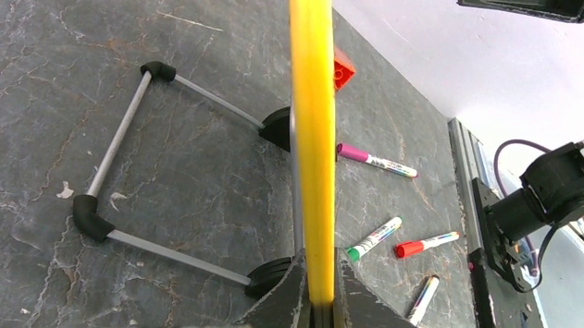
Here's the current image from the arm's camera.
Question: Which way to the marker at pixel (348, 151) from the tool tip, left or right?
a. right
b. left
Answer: a

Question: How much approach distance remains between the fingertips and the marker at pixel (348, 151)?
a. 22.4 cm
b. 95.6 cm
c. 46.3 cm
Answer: a

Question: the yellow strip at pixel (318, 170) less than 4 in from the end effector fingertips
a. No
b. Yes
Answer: b

